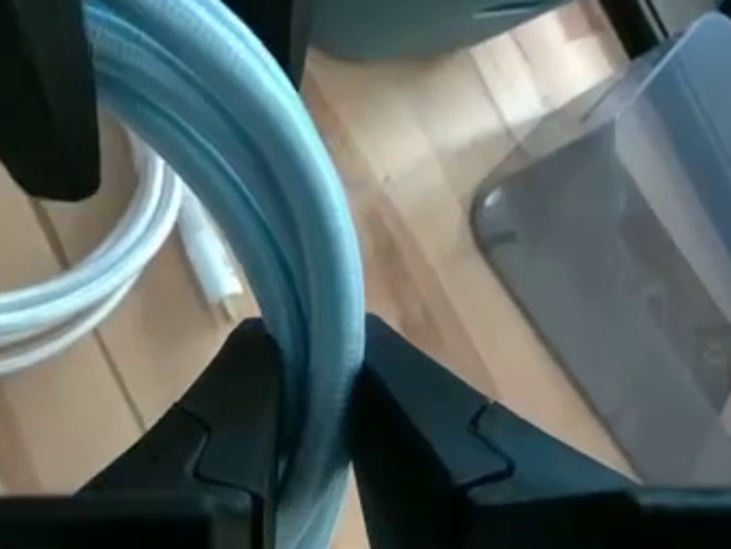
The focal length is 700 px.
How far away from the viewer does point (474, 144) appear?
34.4 cm

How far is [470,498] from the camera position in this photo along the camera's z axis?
6.5cm

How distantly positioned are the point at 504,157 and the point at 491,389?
11.4 cm

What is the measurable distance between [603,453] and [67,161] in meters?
0.32

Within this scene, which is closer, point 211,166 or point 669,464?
point 211,166

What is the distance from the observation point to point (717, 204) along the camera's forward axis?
40.8 cm

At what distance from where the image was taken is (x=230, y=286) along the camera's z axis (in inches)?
9.32

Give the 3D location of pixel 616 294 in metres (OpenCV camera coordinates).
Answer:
(0.098, 0.008, 0.296)

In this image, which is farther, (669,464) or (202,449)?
(669,464)

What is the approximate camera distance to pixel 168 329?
233 millimetres

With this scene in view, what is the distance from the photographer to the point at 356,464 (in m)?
0.10

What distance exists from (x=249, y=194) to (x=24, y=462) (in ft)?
0.51

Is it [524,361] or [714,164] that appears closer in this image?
[524,361]

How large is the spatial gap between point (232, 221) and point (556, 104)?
0.33 m

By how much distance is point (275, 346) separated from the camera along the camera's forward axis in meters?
0.09

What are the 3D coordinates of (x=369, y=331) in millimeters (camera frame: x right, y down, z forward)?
(0, 8, 102)

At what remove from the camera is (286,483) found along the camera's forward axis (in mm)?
95

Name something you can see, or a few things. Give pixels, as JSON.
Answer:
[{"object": "light blue USB cable coil", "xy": [284, 239]}]
